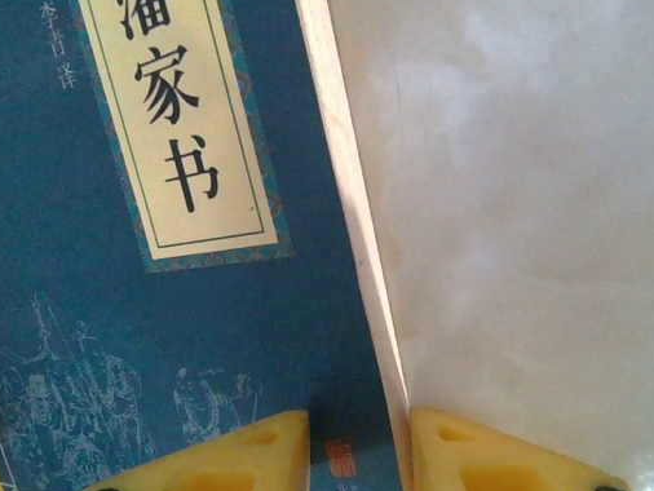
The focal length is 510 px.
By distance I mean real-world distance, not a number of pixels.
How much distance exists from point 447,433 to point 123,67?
0.283 feet

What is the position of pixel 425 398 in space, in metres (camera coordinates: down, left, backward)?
(0.028, -0.018, -0.091)

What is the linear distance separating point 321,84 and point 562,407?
65mm

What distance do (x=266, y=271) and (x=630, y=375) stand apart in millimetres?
61

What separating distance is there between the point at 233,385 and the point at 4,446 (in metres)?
0.093

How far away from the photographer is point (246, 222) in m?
0.092

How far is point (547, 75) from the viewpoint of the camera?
0.070 metres

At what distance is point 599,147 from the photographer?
6.9cm

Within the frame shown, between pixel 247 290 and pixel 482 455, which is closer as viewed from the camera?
pixel 482 455

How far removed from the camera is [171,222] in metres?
0.100

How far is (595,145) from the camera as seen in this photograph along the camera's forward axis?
0.069 metres

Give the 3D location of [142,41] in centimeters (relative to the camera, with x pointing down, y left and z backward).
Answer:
(-3.7, 3.3, -9.2)

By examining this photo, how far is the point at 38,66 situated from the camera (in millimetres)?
106

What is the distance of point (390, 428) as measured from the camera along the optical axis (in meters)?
0.089

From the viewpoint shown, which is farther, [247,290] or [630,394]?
[247,290]

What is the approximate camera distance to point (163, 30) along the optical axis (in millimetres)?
89

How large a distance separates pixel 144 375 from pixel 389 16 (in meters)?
0.089

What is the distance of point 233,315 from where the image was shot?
0.098 meters

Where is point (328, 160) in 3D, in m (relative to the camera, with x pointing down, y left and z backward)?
(-0.014, 0.000, -0.082)

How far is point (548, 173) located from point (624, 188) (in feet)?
0.034

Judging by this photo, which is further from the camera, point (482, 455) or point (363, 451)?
point (363, 451)
